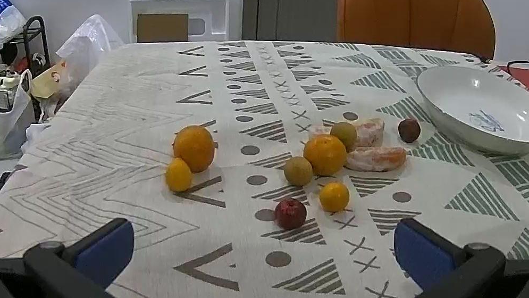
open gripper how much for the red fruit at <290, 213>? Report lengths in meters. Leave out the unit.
0.025
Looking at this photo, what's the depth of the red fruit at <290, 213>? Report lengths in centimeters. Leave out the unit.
29.9
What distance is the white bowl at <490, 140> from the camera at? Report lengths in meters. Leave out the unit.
0.382
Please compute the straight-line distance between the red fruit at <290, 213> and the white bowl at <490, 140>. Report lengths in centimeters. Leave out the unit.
24.8
